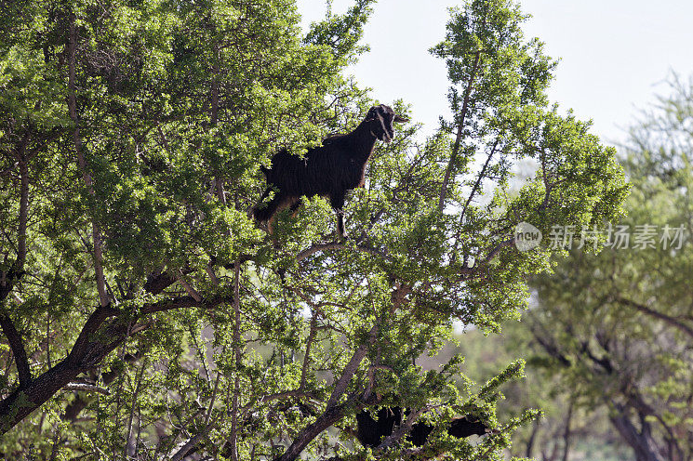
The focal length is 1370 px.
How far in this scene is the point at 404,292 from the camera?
14.7m

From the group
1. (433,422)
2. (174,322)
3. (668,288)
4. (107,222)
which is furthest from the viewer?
(668,288)

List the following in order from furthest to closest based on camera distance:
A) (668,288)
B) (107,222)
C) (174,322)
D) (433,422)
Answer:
(668,288)
(174,322)
(433,422)
(107,222)

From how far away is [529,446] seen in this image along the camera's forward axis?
4805 centimetres

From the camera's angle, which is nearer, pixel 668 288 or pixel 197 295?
pixel 197 295

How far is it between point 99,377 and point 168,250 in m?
6.14

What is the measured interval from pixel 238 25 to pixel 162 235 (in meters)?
3.22

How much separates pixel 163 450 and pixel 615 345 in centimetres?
2963

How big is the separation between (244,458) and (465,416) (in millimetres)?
2700

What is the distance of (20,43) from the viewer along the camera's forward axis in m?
14.2

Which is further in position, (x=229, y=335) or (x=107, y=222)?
(x=229, y=335)

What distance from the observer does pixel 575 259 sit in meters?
40.8

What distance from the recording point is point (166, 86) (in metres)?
15.4

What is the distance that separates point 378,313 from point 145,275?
2.57 meters

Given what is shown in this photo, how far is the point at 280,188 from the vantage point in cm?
1537

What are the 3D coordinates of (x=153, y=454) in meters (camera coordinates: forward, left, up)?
(16.01, 2.25, -2.63)

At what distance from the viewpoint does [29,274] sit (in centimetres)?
1754

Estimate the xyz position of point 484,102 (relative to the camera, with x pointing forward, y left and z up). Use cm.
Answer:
(1480, -149, 138)

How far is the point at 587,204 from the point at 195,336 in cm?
624

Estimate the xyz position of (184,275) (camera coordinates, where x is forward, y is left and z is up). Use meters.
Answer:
(15.24, 1.80, -0.50)

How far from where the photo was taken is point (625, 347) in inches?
1709

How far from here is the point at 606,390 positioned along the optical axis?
39.7m
